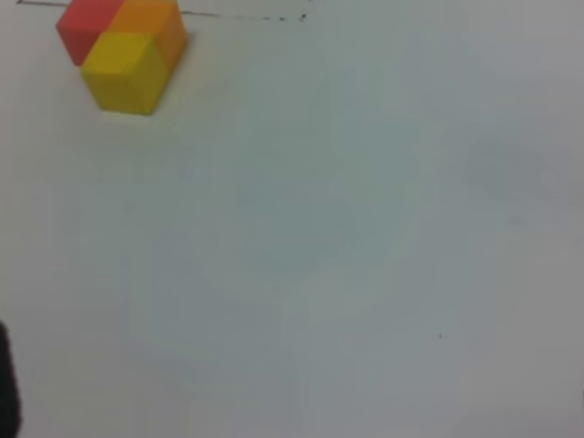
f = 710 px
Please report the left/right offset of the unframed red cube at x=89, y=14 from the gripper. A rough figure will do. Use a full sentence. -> Measured sideways from the fingers, the position of the unframed red cube at x=89, y=14 is 121 millimetres left.
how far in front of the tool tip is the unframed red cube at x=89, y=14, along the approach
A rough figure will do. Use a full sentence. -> Moving straight along its axis, the tool tip reaches the level of the unframed red cube at x=89, y=14 after 421 millimetres.
